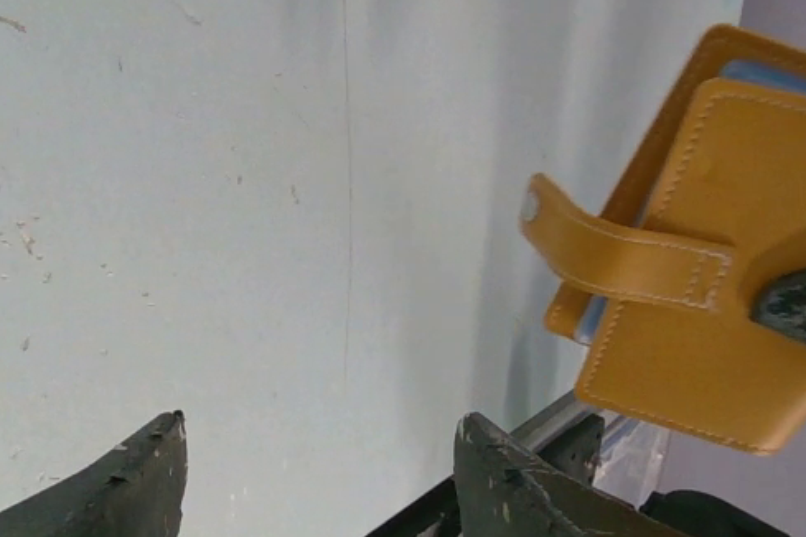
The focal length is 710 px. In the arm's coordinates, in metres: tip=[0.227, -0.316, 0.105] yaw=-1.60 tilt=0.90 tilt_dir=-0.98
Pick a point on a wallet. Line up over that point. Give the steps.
Wallet: at (805, 165)
Spot straight below the gripper: (87, 319)
Error right in the picture ≈ 0.126 m
Error up in the picture ≈ 0.048 m
Picture right, in the arm's axes = (cos(yaw), sin(yaw)) = (cos(-1.60), sin(-1.60)) = (-0.029, -1.000)
Picture up, in the arm's axes = (-sin(yaw), cos(yaw)) = (1.000, -0.029)
Move = error right · picture right + error up · picture up = 0.126 · (-0.029, -1.000) + 0.048 · (1.000, -0.029) = (0.044, -0.127) m
Goal = tip + move = (0.227, -0.316) + (0.044, -0.127) = (0.271, -0.443) m
Length of the move = √(0.044² + (-0.127)²) = 0.134 m
Lined up before the move (within 0.02 m)? 0.134 ≥ 0.02, so no
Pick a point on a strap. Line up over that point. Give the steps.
Strap: at (630, 264)
Spot straight below the gripper: (87, 319)
Error right in the picture ≈ 0.102 m
Error up in the picture ≈ 0.020 m
Picture right, in the arm's axes = (cos(yaw), sin(yaw)) = (cos(-1.60), sin(-1.60)) = (-0.029, -1.000)
Picture up, in the arm's axes = (-sin(yaw), cos(yaw)) = (1.000, -0.029)
Move = error right · picture right + error up · picture up = 0.102 · (-0.029, -1.000) + 0.020 · (1.000, -0.029) = (0.017, -0.103) m
Goal = tip + move = (0.227, -0.316) + (0.017, -0.103) = (0.244, -0.419) m
Length of the move = √(0.017² + (-0.103)²) = 0.104 m
Lined up before the move (within 0.02 m)? 0.104 ≥ 0.02, so no
